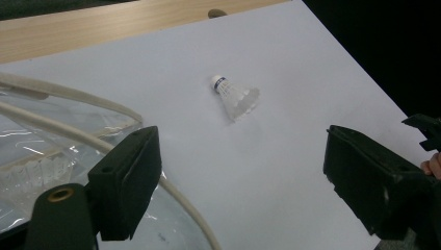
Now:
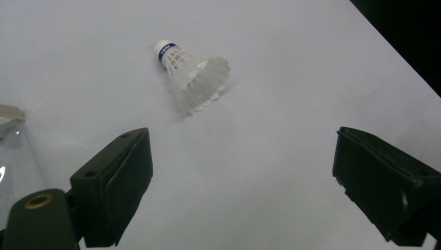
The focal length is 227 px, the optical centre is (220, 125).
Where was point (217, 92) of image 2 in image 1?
[250, 108]
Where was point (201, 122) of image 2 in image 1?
[240, 127]
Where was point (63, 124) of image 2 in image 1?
[163, 126]
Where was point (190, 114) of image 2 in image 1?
[234, 121]
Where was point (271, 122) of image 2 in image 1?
[284, 128]
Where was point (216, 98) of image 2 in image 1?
[249, 112]
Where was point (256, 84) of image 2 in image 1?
[273, 103]
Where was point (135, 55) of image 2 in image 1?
[198, 84]
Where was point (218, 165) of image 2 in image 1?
[252, 153]
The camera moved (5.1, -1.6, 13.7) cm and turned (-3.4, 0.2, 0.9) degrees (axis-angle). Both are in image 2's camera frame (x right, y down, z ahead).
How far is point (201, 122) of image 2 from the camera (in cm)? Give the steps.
In image 1: (240, 127)
Lens distortion: small
Without the rotation = (240, 127) rotated by (3.4, -0.2, -0.9) degrees = (239, 113)
Disparity in x = 239 - 201 = 38 px
Pixels from centre = 239 - 220 = 19 px
Depth = (focal length · move right - pixels from centre · move ahead) / disparity = (227 · 5.1 - 19 · 13.7) / 38 = (1157.7 - 260.3) / 38 = 897.4 / 38 = 23.6 cm
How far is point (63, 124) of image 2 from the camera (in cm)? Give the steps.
In image 1: (163, 126)
Lens distortion: small
Without the rotation = (163, 126) rotated by (3.4, -0.2, -0.9) degrees = (162, 113)
Disparity in x = 162 - 63 = 99 px
Pixels from centre = 162 - 220 = -58 px
Depth = (focal length · move right - pixels from centre · move ahead) / disparity = (227 · 5.1 - (-58) · 13.7) / 99 = (1157.7 - (-794.6)) / 99 = 1952.3 / 99 = 19.7 cm
